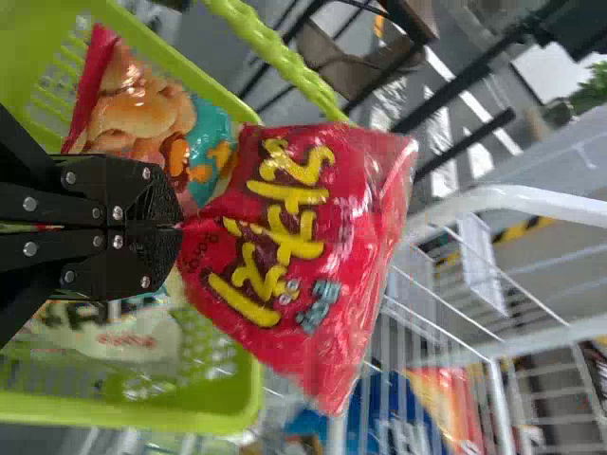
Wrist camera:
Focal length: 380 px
Measured from the camera, the surface at column 535, row 237 is 5.9 ft away.
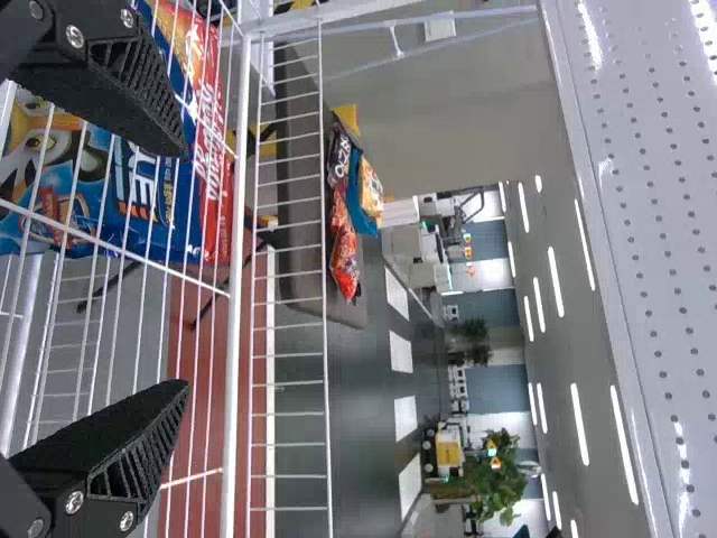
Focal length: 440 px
Measured from the camera, the surface at column 490, row 165 is 6.9 ft away.
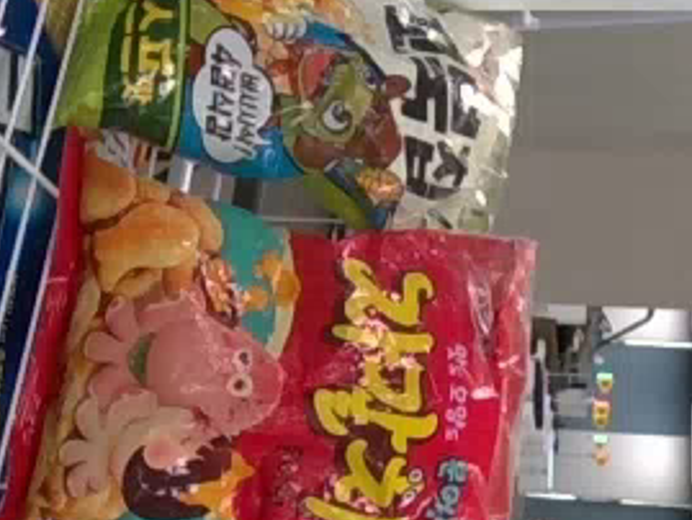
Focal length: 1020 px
Measured from the camera, the surface at column 636, row 127 is 5.7 ft away.
